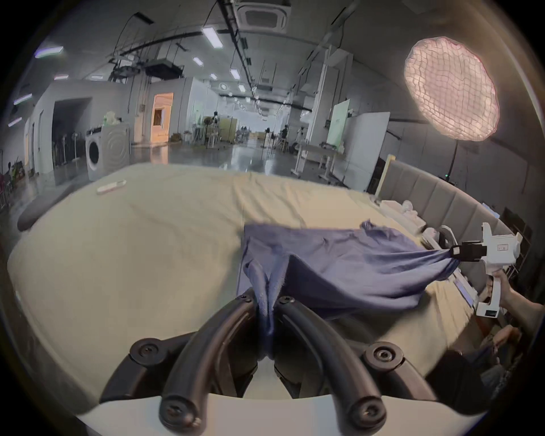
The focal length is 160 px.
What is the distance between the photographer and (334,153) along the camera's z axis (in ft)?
10.585

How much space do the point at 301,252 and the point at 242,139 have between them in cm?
666.6

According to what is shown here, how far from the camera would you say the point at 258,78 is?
5417 mm

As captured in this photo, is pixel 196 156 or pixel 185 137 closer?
pixel 196 156

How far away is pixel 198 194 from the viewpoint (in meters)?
0.540

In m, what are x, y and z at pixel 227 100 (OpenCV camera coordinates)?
(-2.015, -5.257, 5.751)

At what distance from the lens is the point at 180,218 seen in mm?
386

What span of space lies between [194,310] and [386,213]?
994 millimetres

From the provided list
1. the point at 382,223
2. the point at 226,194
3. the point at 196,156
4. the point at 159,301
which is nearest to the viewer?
the point at 159,301

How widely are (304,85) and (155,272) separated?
7.851 metres

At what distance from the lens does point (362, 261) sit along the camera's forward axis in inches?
13.13

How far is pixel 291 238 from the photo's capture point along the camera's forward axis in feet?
1.280

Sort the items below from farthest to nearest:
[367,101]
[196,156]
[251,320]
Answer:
[367,101] > [196,156] > [251,320]

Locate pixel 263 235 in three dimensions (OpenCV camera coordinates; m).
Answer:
(-0.021, 0.039, 0.383)

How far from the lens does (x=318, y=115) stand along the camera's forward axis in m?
4.924

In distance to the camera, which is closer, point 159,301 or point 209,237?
point 159,301

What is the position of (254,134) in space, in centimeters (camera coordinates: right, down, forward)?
(-77.8, -351.1, 613.3)

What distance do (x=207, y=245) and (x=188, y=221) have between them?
4.47 inches

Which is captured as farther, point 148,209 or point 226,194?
point 226,194

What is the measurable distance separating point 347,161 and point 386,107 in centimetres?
515.8

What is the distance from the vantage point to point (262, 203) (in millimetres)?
568

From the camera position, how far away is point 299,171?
144.98 inches

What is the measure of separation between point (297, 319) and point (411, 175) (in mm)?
1259
